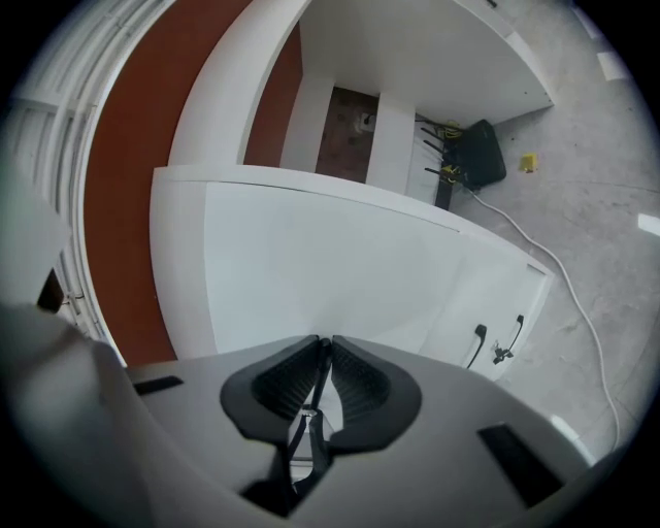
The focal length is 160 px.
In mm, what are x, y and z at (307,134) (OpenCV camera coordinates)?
(-72, -443, 456)

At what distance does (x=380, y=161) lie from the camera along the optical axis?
455 millimetres

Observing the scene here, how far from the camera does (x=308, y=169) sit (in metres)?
0.489

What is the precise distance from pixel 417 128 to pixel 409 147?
145 millimetres

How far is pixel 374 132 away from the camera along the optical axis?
42.8 cm

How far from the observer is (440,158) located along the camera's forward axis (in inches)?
20.30

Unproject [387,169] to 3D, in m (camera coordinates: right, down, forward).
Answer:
(0.198, -0.308, 0.464)

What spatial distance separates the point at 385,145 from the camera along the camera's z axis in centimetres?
44.1

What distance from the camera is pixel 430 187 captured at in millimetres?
543

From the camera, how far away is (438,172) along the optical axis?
1.509ft

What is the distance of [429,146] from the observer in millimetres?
498

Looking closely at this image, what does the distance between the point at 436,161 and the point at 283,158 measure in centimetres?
62.2

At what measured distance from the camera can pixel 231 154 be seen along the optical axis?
0.093 m

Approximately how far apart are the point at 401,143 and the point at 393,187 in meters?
0.167

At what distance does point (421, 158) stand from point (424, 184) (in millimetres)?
108

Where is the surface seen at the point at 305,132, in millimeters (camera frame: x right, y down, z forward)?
(-79, -451, 453)
